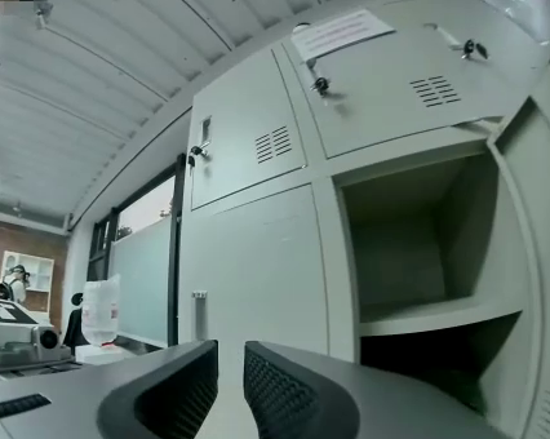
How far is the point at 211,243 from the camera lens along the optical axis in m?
0.35

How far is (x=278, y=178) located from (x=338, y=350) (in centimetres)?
26.7

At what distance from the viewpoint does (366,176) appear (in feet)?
0.94

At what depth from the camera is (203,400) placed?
0.07m

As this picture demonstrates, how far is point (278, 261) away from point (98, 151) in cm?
272.5

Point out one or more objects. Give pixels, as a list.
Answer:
- ribbed white ceiling (149, 26)

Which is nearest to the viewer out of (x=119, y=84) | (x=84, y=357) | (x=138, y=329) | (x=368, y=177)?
(x=368, y=177)

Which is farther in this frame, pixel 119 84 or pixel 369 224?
pixel 119 84

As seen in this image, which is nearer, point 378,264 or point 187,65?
point 378,264

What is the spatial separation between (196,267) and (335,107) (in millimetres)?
386

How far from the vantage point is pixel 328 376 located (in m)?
0.06

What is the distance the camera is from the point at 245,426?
20.9cm

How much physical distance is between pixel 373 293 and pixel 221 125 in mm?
612

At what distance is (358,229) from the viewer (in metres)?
0.60

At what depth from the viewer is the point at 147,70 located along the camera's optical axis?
1193 mm

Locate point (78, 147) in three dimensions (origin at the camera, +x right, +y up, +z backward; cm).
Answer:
(-226.5, 96.6, -156.7)

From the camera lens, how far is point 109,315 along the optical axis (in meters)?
0.92

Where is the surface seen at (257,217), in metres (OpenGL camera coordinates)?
(-0.029, 0.003, -0.325)
